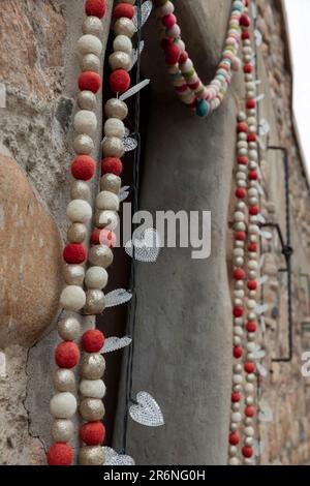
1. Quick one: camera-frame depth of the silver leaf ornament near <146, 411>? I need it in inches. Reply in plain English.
The z-distance from the camera to the silver leaf ornament near <146, 411> is 45.7 inches.
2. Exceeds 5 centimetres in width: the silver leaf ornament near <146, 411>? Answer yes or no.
No.
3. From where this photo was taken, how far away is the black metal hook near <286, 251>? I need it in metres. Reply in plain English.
The distance between the lens and the black metal hook near <286, 251> is 2.039 metres.
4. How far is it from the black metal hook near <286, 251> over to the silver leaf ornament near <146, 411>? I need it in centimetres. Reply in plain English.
Straight-line distance, the black metal hook near <286, 251> to the silver leaf ornament near <146, 411>: 96.1 centimetres.
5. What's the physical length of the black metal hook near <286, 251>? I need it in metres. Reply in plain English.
Measured along its longest side, the black metal hook near <286, 251> is about 0.510 metres.
